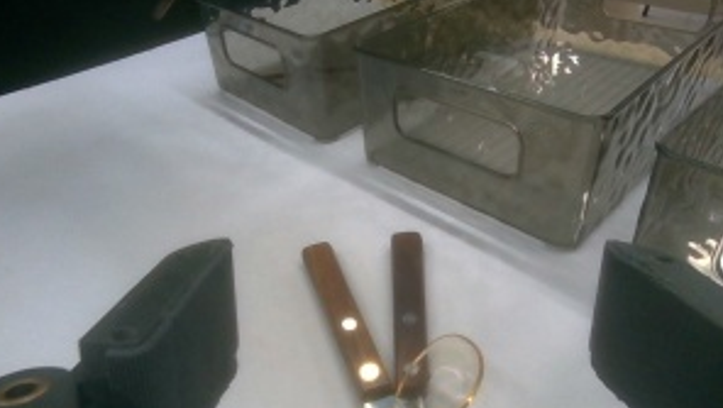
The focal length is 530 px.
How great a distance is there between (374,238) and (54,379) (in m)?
0.232

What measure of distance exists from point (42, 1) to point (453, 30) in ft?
3.204

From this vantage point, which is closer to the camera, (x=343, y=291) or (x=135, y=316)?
(x=135, y=316)

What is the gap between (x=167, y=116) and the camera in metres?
0.435

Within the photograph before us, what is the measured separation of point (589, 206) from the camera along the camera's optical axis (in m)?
0.258

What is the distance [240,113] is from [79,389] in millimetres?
383

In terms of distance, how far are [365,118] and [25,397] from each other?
0.946 ft

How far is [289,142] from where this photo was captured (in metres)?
0.386

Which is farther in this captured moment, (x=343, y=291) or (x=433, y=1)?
(x=433, y=1)

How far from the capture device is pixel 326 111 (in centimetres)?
36.6

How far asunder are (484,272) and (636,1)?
0.304 metres

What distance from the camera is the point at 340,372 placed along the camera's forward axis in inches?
8.75

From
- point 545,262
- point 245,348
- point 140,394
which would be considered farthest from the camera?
point 545,262

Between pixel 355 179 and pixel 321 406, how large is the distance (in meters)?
0.164

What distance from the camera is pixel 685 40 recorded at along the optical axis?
1.381 ft

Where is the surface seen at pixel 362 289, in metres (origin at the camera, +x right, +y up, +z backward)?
(0.001, -0.042, -0.262)

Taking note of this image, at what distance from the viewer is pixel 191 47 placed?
556mm

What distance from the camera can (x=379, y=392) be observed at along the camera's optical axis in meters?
0.207

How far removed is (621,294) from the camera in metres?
0.088

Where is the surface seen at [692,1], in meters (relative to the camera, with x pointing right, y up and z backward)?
(0.249, 0.152, -0.404)

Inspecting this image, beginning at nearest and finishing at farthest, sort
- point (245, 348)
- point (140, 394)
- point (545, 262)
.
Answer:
1. point (140, 394)
2. point (245, 348)
3. point (545, 262)

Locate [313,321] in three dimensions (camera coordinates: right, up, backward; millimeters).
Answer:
(-22, -55, -247)

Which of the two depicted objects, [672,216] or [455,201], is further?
[455,201]
